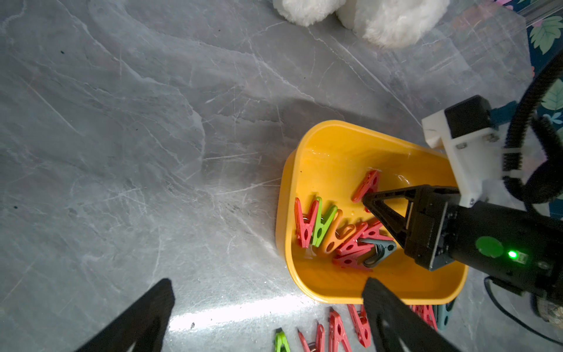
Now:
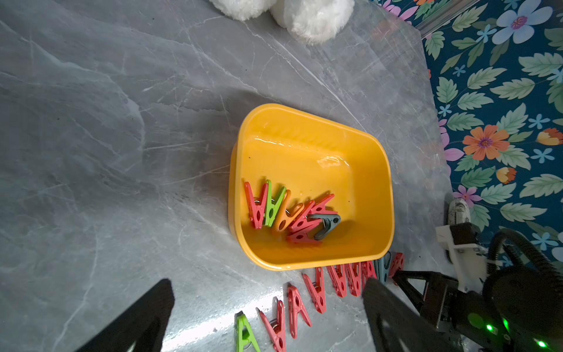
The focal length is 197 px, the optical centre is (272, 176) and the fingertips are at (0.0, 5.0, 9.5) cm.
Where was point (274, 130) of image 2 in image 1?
[332, 145]
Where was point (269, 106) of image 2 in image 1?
[330, 123]
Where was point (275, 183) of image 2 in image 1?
[326, 201]
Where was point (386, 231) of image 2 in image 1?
[455, 273]
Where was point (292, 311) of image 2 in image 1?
[333, 338]
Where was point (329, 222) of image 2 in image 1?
[382, 249]
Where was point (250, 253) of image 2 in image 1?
[294, 272]
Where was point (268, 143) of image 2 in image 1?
[322, 158]
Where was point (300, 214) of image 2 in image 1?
[351, 237]
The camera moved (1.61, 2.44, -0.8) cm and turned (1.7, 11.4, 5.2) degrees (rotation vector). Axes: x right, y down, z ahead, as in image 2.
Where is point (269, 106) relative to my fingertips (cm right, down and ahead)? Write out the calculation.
In image 1: (330, 123)
Lens distortion: small, but non-square pixels can throw off triangulation
Depth by eye ~ 21.1 cm
Right of the camera ~ -0.4 cm
Down from the camera ~ -7.0 cm
Offset = (right, down, depth) - fingertips = (-0.4, -7.0, 21.1) - (0.0, 5.0, 9.5) = (-0.4, -12.0, 11.6) cm
Between the fingers? no
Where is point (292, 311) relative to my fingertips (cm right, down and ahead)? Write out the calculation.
In image 1: (333, 338)
Lens distortion: small
With the camera's turn undone = (333, 338) rotated by (-1.7, -11.4, -5.2) degrees = (307, 336)
Shift in y = 336 - 311 = 25 px
Pixels from centre = 336 - 176 = 160 px
Depth = (focal length * move down - pixels from centre * move ahead) / shift = (197 * 2.44 - 160 * (-0.8)) / 25 = (480.68 - (-128)) / 25 = 608.68 / 25 = 24.3 cm
Right of the camera ~ 2.5 cm
Down from the camera ~ 15.5 cm
Offset = (right, down, depth) - fingertips = (2.5, 15.5, 24.3) - (0.0, 5.0, 9.5) = (2.5, 10.5, 14.8) cm
Between the fingers? no
